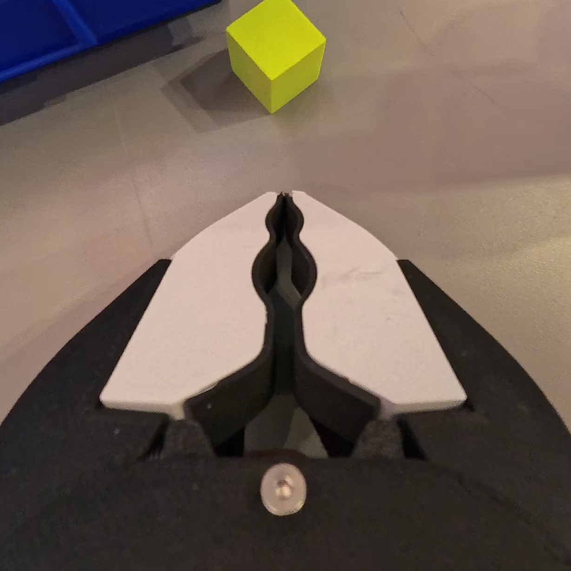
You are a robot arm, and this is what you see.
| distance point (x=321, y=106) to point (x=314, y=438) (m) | 0.125 |
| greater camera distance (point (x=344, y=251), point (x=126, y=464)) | point (x=344, y=251) |
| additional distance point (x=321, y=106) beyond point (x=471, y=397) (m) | 0.076 |
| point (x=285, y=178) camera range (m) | 0.143 |
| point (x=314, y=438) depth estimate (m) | 0.142 |
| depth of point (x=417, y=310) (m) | 0.082 |
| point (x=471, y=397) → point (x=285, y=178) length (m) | 0.102 |
